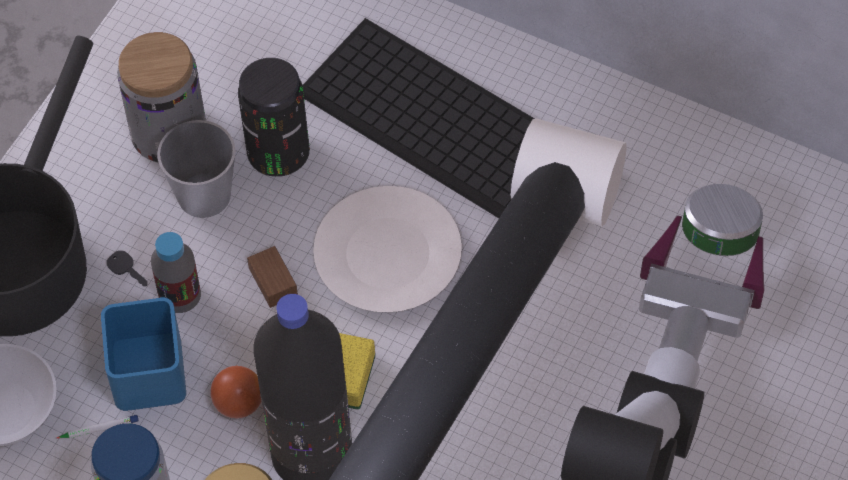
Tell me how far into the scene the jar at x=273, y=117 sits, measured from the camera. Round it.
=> Roughly 9 feet.
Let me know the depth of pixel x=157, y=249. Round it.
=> Roughly 9 feet.
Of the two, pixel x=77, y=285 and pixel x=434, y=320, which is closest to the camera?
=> Pixel x=434, y=320.
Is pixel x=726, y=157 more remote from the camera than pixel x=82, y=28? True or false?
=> False.
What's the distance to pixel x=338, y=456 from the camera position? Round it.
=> Roughly 9 feet.
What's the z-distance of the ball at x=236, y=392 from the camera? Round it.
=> Roughly 9 feet.
